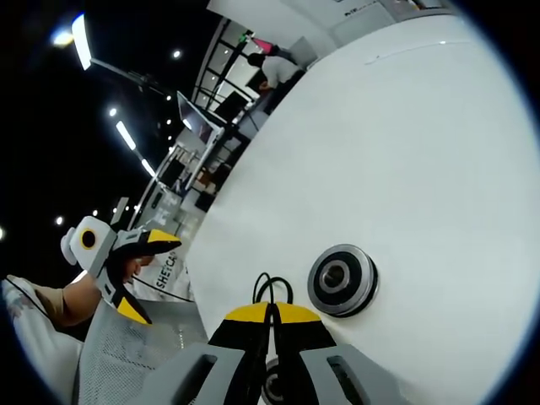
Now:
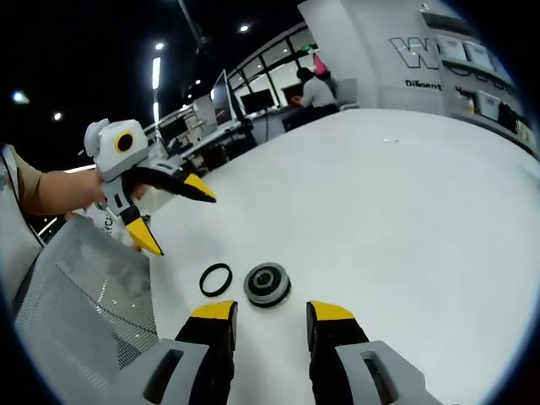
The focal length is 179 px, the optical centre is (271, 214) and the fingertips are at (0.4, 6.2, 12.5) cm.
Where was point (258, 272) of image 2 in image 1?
[323, 271]
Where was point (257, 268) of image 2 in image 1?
[316, 267]
